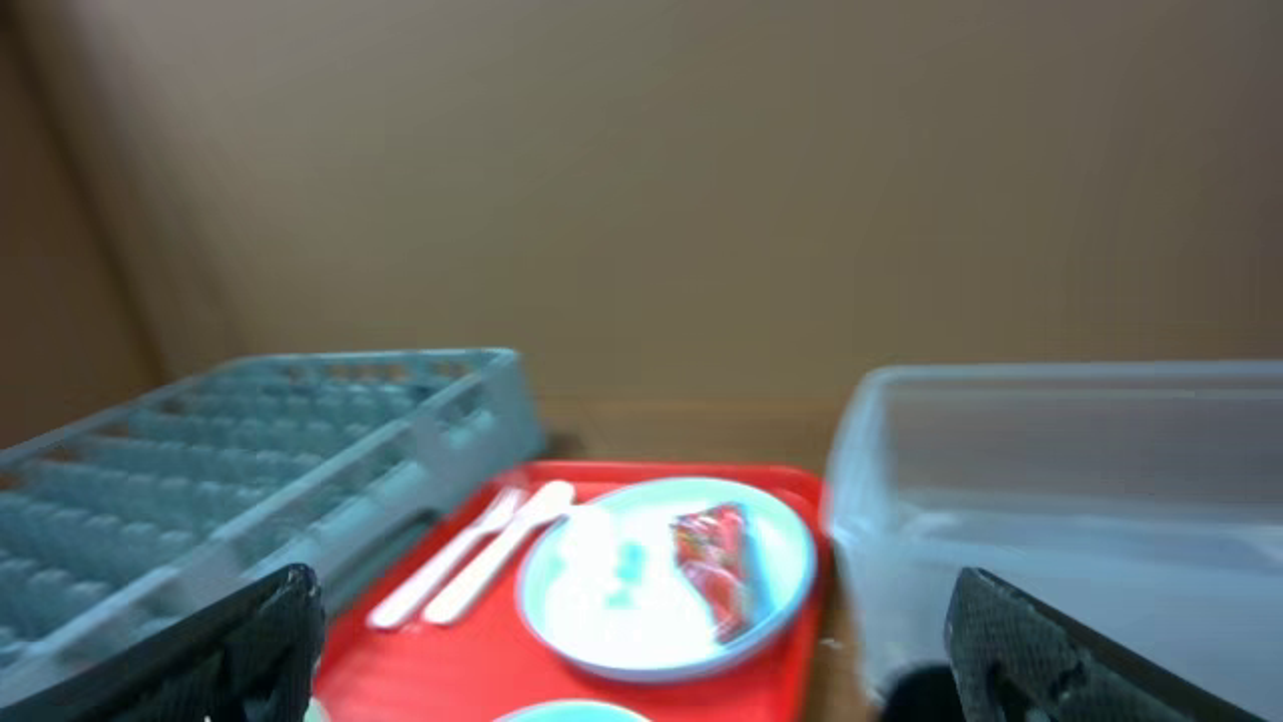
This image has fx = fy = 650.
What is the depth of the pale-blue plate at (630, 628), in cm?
39.8
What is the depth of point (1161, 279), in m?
0.485
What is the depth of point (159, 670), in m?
0.063
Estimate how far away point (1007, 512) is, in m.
0.408
